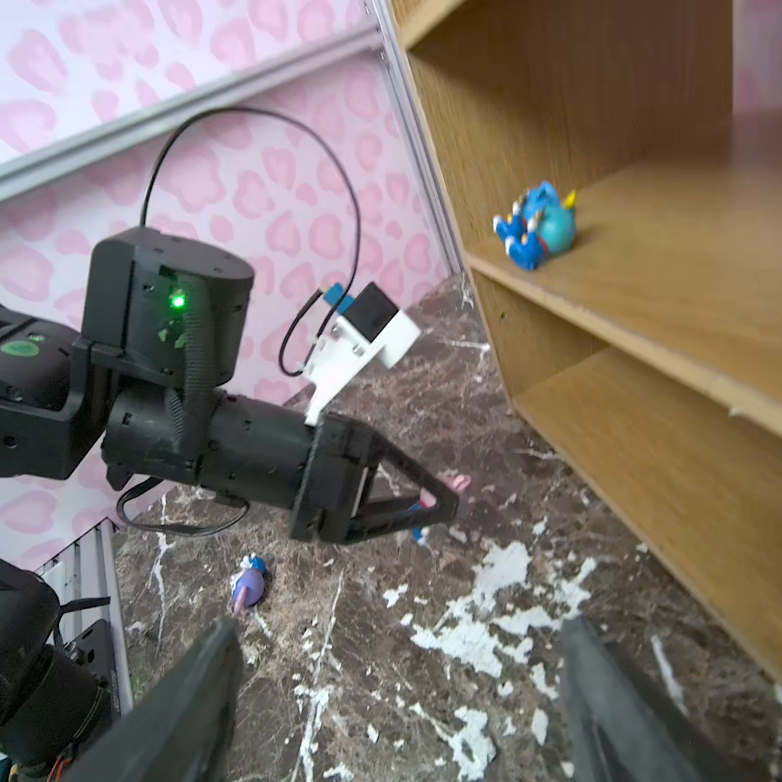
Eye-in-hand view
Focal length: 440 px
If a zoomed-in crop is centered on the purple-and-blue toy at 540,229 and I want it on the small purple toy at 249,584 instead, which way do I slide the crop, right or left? left
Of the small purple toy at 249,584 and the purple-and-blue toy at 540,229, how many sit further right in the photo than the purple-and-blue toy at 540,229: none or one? none
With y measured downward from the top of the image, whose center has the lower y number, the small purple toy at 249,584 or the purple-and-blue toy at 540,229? the purple-and-blue toy
